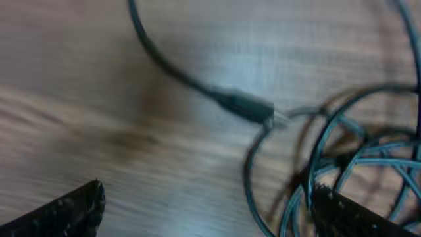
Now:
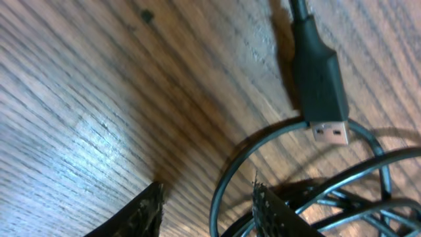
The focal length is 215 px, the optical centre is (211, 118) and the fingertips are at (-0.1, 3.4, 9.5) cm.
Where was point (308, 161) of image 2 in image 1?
[296, 150]
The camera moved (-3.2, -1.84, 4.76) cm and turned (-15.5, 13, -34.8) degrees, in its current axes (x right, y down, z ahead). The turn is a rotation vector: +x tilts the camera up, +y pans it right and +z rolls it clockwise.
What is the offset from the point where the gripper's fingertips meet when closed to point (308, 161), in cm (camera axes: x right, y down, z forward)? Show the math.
Same point in image 1: (296, 150)
Lens distortion: small
Without the rotation = (296, 150) rotated by (15.5, -13, 34.8) degrees = (231, 120)
Shift in x = 231 − 308 = -77 px
Pixels from centre = 231 − 211 = 20 px
Depth = (focal length × move right − pixels from centre × move ahead) / shift = (215 × (-3.2) − 20 × 4.76) / (-77) = (-688 − 95.2) / (-77) = -783.2 / (-77) = 10.2 cm
Right of the camera = (x − centre x) × depth / focal length = (308 − 211) × 10.2 / 215 = 4.6 cm
Down from the camera = (y − centre y) × depth / focal length = (161 − 118) × 10.2 / 215 = 2.0 cm
Offset = (right, down, depth) − fingertips = (4.6, 2.0, 10.2) − (-0.1, 3.4, 9.5) = (4.7, -1.4, 0.7) cm
Between the fingers? maybe
